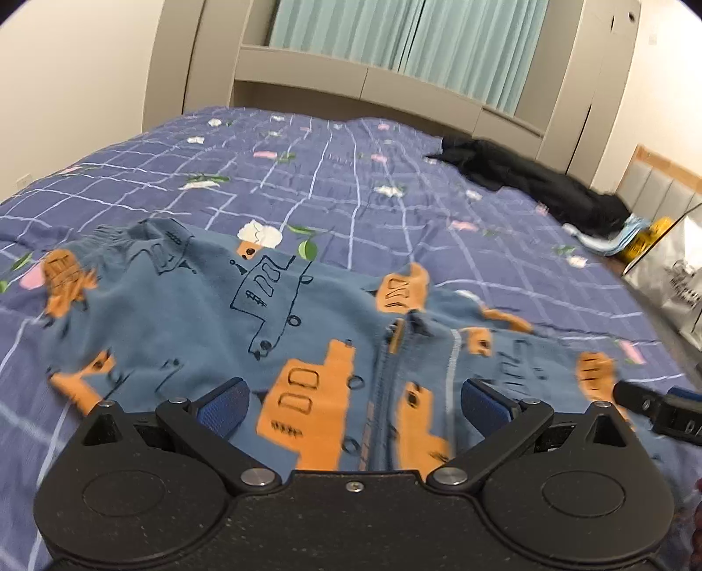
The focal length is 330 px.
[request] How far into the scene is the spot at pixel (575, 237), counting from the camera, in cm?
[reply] 80.6 cm.
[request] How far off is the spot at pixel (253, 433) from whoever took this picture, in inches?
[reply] 5.5 in.
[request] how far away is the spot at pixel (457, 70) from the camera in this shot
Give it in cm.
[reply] 173.9 cm.
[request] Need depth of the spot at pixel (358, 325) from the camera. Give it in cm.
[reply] 21.5 cm.
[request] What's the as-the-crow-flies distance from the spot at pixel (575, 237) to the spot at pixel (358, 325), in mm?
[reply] 905 mm.
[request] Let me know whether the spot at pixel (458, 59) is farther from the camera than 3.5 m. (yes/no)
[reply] No.
